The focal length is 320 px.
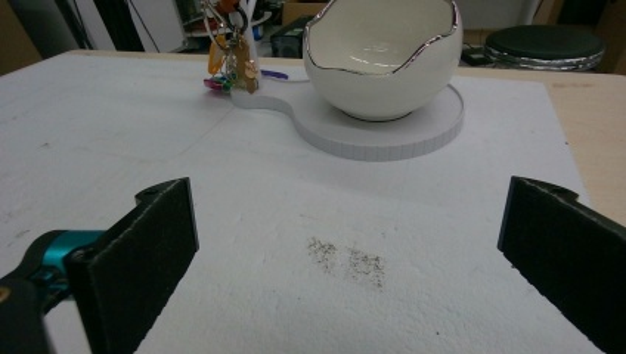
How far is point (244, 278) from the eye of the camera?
0.635 ft

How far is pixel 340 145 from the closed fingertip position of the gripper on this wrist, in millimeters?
166

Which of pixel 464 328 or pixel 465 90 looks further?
pixel 465 90

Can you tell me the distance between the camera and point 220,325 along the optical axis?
0.172 m

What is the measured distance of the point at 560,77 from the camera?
1.295ft

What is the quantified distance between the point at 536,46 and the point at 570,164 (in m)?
0.898

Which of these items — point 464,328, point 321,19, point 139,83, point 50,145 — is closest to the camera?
point 464,328

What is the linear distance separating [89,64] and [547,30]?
1.263 meters

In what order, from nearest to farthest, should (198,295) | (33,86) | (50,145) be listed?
(198,295) < (50,145) < (33,86)

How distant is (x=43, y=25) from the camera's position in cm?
161.1

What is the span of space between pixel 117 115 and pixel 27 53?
1.770 metres

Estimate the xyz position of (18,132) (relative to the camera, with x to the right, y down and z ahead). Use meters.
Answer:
(-0.340, -0.052, 0.369)

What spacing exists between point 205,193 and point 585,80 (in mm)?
450

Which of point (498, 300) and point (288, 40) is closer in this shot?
point (498, 300)

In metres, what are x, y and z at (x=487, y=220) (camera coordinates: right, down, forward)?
(0.116, 0.029, 0.211)

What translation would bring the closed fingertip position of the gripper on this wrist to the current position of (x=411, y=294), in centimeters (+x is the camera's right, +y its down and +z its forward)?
(4.5, 5.8, 6.4)

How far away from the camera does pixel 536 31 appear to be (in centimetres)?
102.5

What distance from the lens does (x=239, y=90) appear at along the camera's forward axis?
1.213 feet

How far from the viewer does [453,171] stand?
0.252m

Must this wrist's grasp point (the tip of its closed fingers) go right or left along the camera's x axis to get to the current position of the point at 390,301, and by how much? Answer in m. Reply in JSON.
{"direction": "right", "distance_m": 0.034}

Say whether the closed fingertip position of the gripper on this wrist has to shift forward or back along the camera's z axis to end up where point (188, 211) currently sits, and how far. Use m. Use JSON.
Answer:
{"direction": "back", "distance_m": 0.022}

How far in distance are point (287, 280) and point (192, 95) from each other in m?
0.305

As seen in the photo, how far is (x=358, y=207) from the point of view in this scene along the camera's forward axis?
23.1 centimetres

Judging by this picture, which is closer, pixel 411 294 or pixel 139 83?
pixel 411 294

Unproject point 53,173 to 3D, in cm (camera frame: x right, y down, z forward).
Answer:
(-24.1, -0.3, 29.7)

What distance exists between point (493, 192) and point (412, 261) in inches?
3.54

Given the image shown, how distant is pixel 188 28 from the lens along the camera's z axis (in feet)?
8.169
